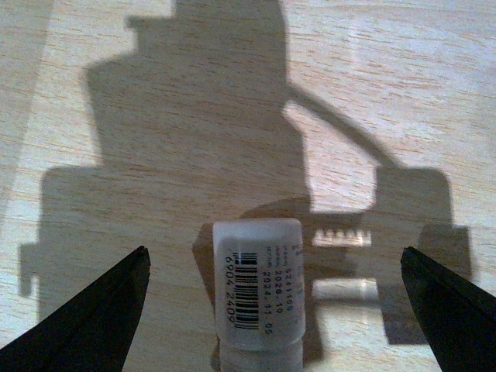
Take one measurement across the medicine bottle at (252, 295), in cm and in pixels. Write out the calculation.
Actual size ~ 2.8 cm
Edge pixels: (215, 296), (304, 294)
Apparent size = sqrt((304 - 215)**2 + (296 - 294)**2) = 89 px
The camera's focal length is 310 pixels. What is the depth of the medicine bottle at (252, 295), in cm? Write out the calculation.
Distance = focal length * actual size / apparent size = 310 * 2.8 / 89 = 9.8 cm
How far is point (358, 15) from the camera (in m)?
0.126
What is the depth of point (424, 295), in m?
0.090
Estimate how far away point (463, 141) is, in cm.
12.1
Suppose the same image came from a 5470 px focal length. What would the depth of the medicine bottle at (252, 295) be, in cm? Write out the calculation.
Distance = focal length * actual size / apparent size = 5470 * 2.8 / 89 = 172.1 cm
